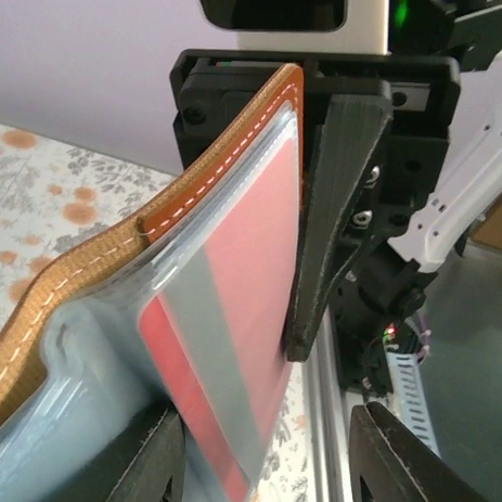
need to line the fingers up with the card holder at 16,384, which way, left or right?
left
